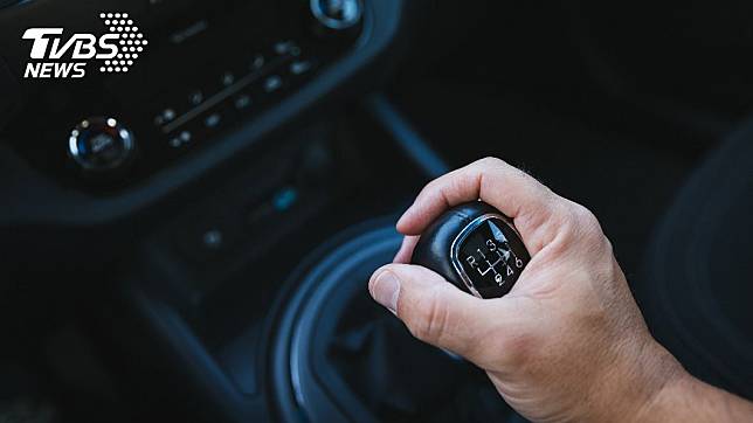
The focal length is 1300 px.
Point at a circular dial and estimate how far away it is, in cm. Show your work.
Position in the image: (101, 145)
Edges: (68, 144), (135, 145)
Size in pixels = √((135 - 68)² + (145 - 144)²) = 67 px
Actual size ≈ 4.0 cm
Distance = focal length × actual size / size in pixels = 1300 × 4.0 / 67 = 77.6 cm
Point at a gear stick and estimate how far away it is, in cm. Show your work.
Position in the image: (474, 249)
Edges: (421, 234), (524, 265)
Size in pixels = √((524 - 421)² + (265 - 234)²) = 108 px
Actual size ≈ 5.8 cm
Distance = focal length × actual size / size in pixels = 1300 × 5.8 / 108 = 69.8 cm
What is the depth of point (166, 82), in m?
0.81
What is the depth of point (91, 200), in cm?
80.8
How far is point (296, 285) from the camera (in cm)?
87.6
